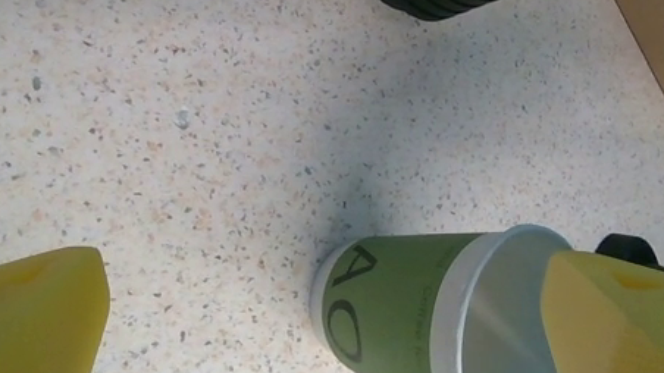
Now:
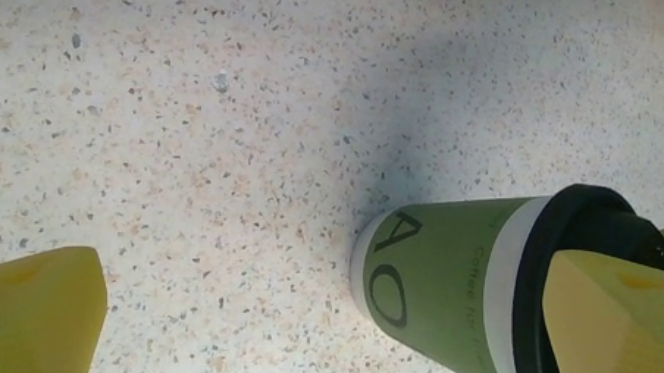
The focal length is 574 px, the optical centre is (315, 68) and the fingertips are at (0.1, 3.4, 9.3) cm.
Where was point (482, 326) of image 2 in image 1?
[428, 365]
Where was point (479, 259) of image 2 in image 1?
[427, 298]
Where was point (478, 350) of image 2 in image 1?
out of view
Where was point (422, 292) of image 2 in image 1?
[375, 329]
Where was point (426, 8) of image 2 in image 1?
[388, 38]
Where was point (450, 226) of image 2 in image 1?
[401, 264]
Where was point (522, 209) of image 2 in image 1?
[469, 247]
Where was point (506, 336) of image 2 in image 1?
out of view
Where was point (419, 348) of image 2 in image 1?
out of view
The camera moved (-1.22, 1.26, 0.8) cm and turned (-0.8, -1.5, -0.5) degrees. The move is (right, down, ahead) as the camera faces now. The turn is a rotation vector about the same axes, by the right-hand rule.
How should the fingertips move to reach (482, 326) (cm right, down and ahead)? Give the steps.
In image 1: (428, 365)
Lens distortion: small
Corrected for the turn = (428, 365) rotated by (0.8, 1.5, 0.5) degrees = (440, 358)
Shift in x = 440 - 482 = -42 px
Pixels from centre = 440 - 315 = 125 px
Depth = (focal length · move right - pixels from centre · move ahead) / shift = (574 · (-1.22) - 125 · 0.8) / (-42) = (-700.28 - 100) / (-42) = -800.28 / (-42) = 19.1 cm
Right of the camera = (x - centre x) · depth / focal length = (482 - 315) · 19.1 / 574 = 5.6 cm
Down from the camera = (y - centre y) · depth / focal length = (326 - 68) · 19.1 / 574 = 8.6 cm
Offset = (right, down, depth) - fingertips = (5.6, 8.6, 19.1) - (0.1, 3.4, 9.3) = (5.5, 5.2, 9.8) cm
Between the fingers? no
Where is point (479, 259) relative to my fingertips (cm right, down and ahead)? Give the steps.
In image 1: (427, 298)
Lens distortion: small
Corrected for the turn = (427, 298) rotated by (0.8, 1.5, 0.5) degrees = (440, 291)
Shift in x = 440 - 479 = -39 px
Pixels from centre = 440 - 315 = 125 px
Depth = (focal length · move right - pixels from centre · move ahead) / shift = (574 · (-1.22) - 125 · 0.8) / (-39) = (-700.28 - 100) / (-39) = -800.28 / (-39) = 20.5 cm
Right of the camera = (x - centre x) · depth / focal length = (479 - 315) · 20.5 / 574 = 5.9 cm
Down from the camera = (y - centre y) · depth / focal length = (259 - 68) · 20.5 / 574 = 6.8 cm
Offset = (right, down, depth) - fingertips = (5.9, 6.8, 20.5) - (0.1, 3.4, 9.3) = (5.8, 3.4, 11.2) cm
Between the fingers? no
